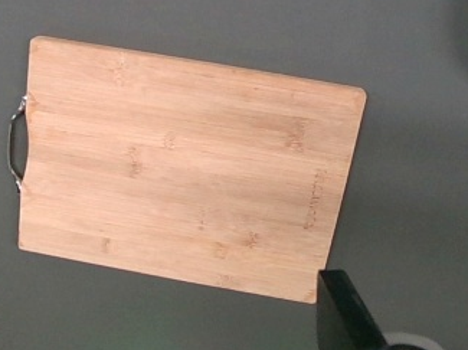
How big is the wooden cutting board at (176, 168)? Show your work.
Real size ≈ 32.4 cm
Edges: (30, 144), (342, 196)
Size in the image = √((342 - 30)² + (196 - 144)²) = 316 px
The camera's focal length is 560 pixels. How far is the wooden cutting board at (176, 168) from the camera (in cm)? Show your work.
Distance from the camera = focal length · real size / size in the image = 560 · 32.4 / 316 = 57.4 cm
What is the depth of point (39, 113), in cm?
57.0
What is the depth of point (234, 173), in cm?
56.4
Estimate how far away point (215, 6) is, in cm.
53.3
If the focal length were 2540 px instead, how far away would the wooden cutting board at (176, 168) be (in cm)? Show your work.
Distance from the camera = focal length · real size / size in the image = 2540 · 32.4 / 316 = 260.4 cm
